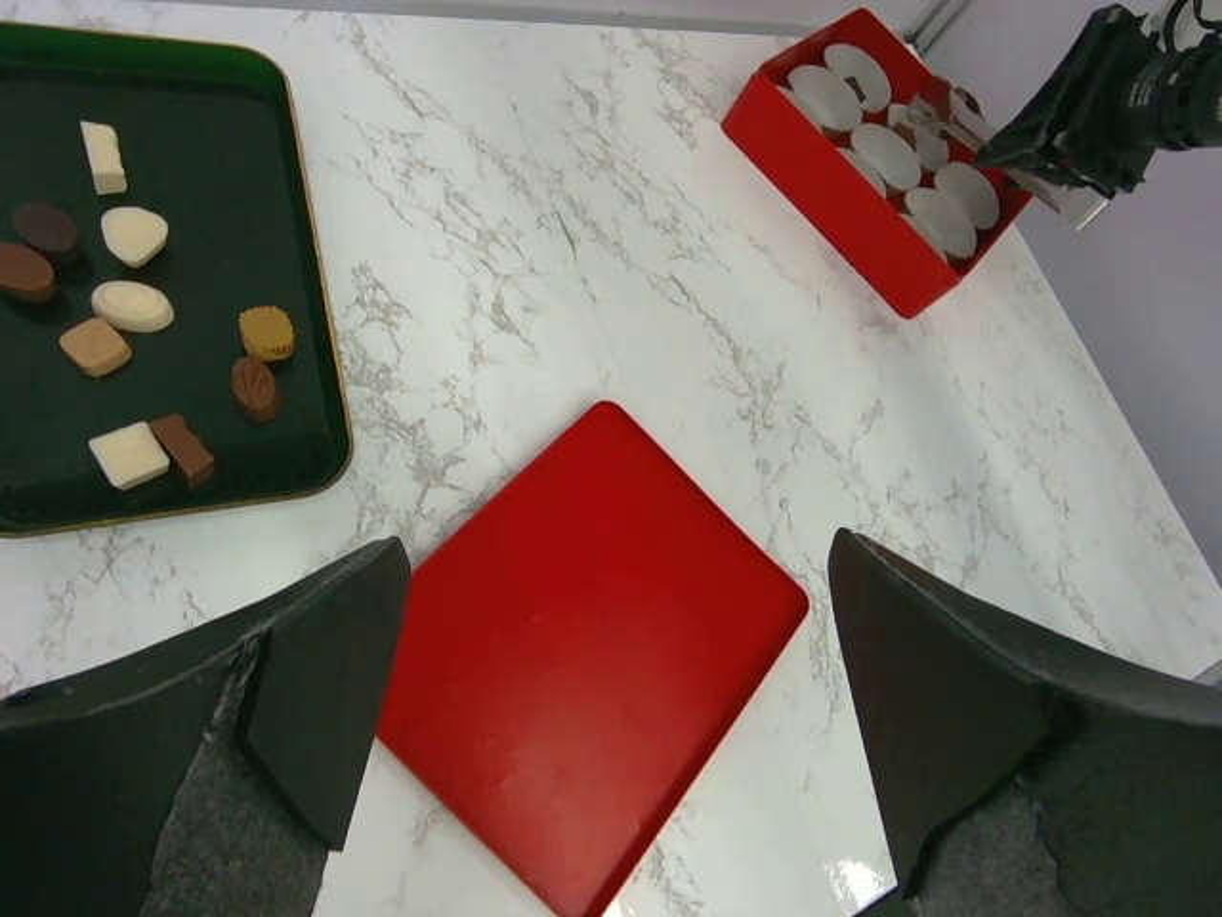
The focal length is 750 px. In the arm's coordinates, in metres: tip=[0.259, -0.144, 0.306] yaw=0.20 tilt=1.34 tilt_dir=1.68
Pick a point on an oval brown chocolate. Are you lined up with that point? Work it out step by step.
Oval brown chocolate: at (27, 276)
Going straight down, the gripper lands at: (427, 717)
Offset right in the picture ≈ -0.230 m
Offset up in the picture ≈ 0.208 m
Picture right, in the arm's axes = (cos(yaw), sin(yaw)) = (cos(0.20), sin(0.20)) = (0.980, 0.199)
Picture up, in the arm's axes = (-sin(yaw), cos(yaw)) = (-0.199, 0.980)
Move = offset right × picture right + offset up × picture up = -0.230 × (0.980, 0.199) + 0.208 × (-0.199, 0.980) = (-0.267, 0.158) m
New position = tip + move = (0.259, -0.144) + (-0.267, 0.158) = (-0.008, 0.014) m
Distance to move = √((-0.267)² + 0.158²) = 0.310 m
Lined up (within 0.02 m)? 0.310 ≥ 0.02, so no
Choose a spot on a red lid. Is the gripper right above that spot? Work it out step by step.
Red lid: at (596, 625)
Going straight down, the gripper lands at: (427, 717)
Offset right in the picture ≈ 0.094 m
Offset up in the picture ≈ 0.056 m
Picture right, in the arm's axes = (cos(yaw), sin(yaw)) = (cos(0.20), sin(0.20)) = (0.980, 0.199)
Picture up, in the arm's axes = (-sin(yaw), cos(yaw)) = (-0.199, 0.980)
Move = offset right × picture right + offset up × picture up = 0.094 × (0.980, 0.199) + 0.056 × (-0.199, 0.980) = (0.081, 0.074) m
New position = tip + move = (0.259, -0.144) + (0.081, 0.074) = (0.340, -0.070) m
Distance to move = √(0.081² + 0.074²) = 0.110 m
Lined up (within 0.02 m)? 0.110 ≥ 0.02, so no
